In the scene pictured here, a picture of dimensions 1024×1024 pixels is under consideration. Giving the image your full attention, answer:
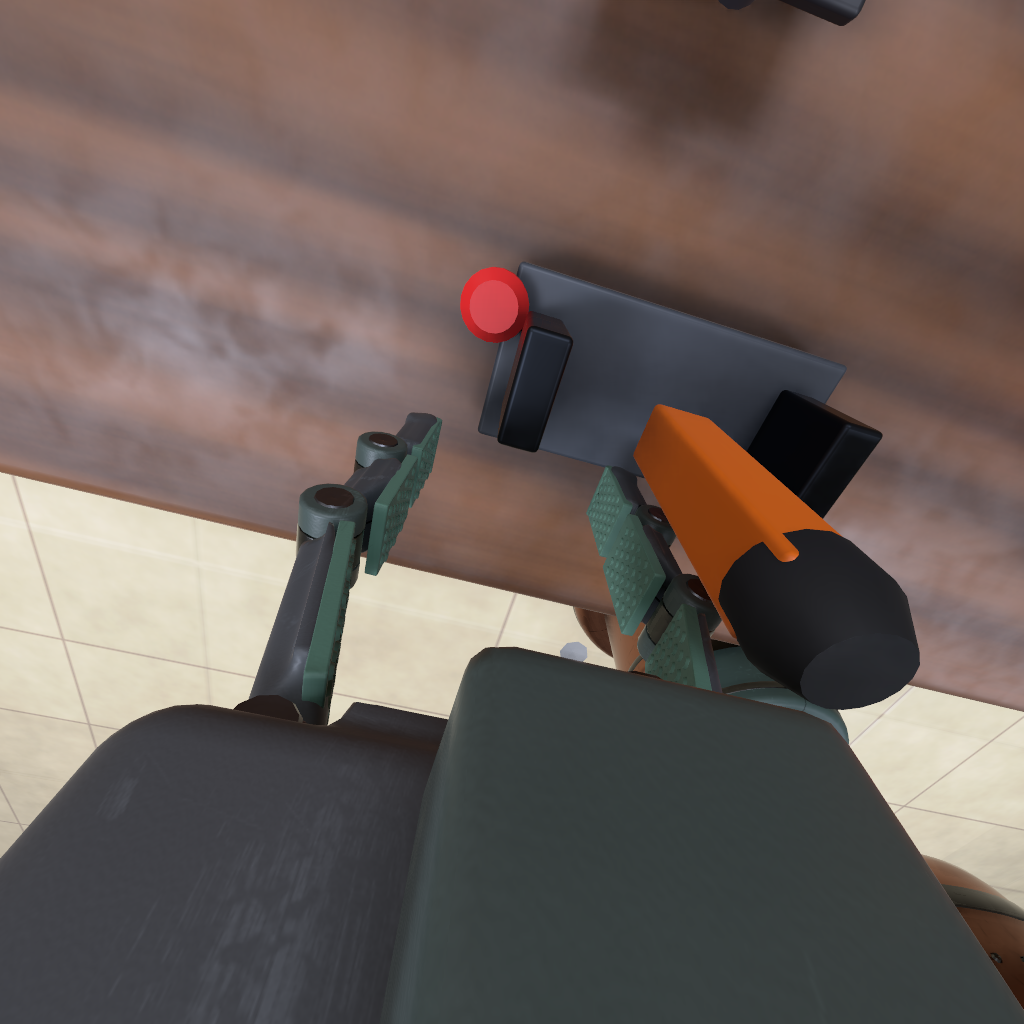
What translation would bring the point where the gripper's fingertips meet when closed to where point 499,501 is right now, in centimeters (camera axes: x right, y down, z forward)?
(-0.9, 0.3, 7.9)

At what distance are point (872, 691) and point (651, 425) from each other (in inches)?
4.08

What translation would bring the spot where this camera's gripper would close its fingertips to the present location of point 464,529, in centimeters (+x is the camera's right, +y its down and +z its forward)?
(-3.0, 1.9, 8.9)

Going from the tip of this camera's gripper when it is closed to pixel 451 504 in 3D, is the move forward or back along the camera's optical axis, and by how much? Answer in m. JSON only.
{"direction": "forward", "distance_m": 0.081}

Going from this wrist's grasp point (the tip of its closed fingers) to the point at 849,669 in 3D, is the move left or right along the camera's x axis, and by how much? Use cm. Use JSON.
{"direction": "right", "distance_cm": 5.2}

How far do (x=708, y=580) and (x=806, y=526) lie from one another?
0.073 feet

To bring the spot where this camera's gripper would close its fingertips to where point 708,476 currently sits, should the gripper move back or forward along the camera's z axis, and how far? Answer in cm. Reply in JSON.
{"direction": "back", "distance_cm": 6.0}

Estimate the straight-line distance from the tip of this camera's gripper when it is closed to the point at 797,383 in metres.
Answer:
0.125

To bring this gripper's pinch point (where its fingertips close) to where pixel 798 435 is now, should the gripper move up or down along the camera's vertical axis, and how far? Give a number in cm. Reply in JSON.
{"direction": "up", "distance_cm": 2.0}

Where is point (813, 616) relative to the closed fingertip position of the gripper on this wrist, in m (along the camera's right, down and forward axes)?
(0.047, 0.026, -0.099)

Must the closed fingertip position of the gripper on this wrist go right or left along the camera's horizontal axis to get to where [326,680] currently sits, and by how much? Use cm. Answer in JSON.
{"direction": "left", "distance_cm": 3.1}

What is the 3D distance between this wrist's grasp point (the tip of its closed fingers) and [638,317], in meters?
0.082

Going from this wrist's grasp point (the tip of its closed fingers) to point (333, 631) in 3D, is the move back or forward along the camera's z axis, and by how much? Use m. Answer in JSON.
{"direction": "back", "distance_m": 0.094}

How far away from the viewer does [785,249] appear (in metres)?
0.188

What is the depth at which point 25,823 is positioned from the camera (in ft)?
6.720

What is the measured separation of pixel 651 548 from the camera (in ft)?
0.446

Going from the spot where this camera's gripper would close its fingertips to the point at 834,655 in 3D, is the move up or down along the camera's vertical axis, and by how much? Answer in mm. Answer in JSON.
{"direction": "down", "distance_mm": 32}

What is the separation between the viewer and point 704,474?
11.4cm

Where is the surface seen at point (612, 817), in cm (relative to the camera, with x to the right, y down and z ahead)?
(0.6, 1.7, 2.5)

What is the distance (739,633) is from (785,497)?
4.0cm
